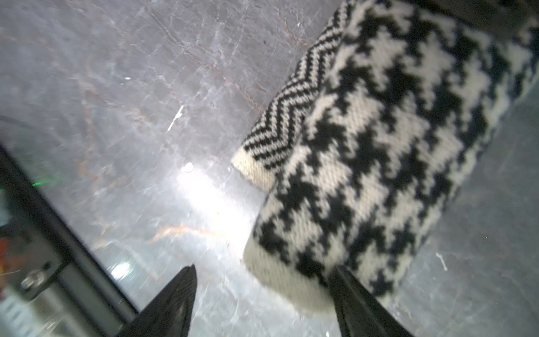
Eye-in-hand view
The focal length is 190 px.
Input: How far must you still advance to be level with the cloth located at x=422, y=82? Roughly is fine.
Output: 4 centimetres
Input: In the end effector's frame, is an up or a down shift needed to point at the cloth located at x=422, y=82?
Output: up
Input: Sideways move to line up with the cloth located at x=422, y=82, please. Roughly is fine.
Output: right 8 centimetres
